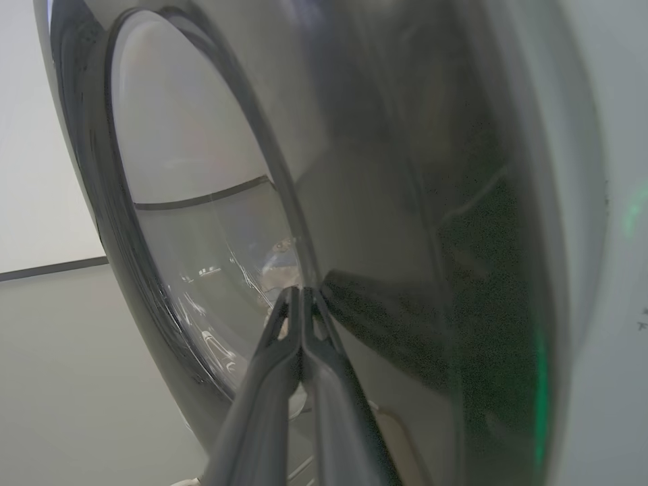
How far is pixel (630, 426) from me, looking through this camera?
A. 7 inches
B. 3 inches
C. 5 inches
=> C
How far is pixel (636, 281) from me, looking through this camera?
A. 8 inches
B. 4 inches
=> B
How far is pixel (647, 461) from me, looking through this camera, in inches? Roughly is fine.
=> 5 inches
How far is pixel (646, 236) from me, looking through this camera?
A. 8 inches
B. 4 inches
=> B
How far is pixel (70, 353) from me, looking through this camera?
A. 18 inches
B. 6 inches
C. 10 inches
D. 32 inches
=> D
